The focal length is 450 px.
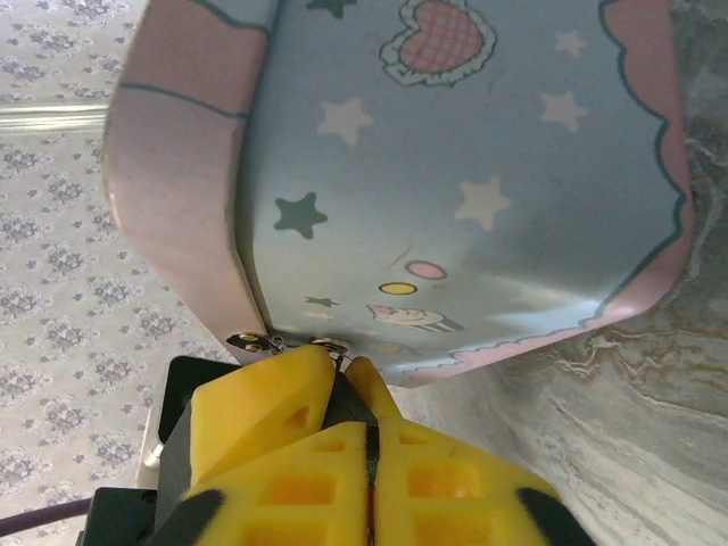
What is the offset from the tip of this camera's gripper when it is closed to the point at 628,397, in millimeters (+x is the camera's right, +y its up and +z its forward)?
(71, 1, 27)

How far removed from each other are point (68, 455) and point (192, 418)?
66.5 centimetres

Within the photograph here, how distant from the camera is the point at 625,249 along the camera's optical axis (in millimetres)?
63

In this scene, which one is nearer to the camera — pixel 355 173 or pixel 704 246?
pixel 355 173

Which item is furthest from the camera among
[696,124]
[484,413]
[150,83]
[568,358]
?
[484,413]

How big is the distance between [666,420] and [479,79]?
9.7 cm

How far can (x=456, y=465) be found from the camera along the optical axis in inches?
2.78

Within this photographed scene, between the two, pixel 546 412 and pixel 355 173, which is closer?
pixel 355 173

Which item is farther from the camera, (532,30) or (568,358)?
(568,358)

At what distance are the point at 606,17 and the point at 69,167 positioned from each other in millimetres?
829

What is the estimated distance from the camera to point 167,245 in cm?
6.8

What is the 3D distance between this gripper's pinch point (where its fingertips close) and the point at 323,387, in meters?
0.017

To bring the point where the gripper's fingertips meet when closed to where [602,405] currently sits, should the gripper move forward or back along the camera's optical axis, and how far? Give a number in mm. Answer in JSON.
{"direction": "forward", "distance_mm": 38}

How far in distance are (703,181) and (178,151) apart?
10.2 centimetres

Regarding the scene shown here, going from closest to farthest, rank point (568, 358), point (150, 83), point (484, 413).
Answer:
point (150, 83)
point (568, 358)
point (484, 413)

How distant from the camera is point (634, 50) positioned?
66mm

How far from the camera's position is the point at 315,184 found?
0.063 m

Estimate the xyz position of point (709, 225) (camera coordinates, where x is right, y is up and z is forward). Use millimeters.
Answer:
(72, 10, 92)

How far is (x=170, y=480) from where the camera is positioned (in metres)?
0.110

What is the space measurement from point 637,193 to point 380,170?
1.44 inches

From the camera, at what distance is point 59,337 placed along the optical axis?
64.8cm

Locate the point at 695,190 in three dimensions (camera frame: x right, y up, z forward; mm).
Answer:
(71, 18, 94)

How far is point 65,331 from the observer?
651mm

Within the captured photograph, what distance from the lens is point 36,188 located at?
2.267 feet

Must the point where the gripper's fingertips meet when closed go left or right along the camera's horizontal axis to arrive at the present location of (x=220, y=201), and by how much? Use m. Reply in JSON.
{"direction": "left", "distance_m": 0.022}

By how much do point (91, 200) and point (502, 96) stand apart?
787 mm

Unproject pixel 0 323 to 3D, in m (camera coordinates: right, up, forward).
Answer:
(-0.532, -0.073, 0.641)
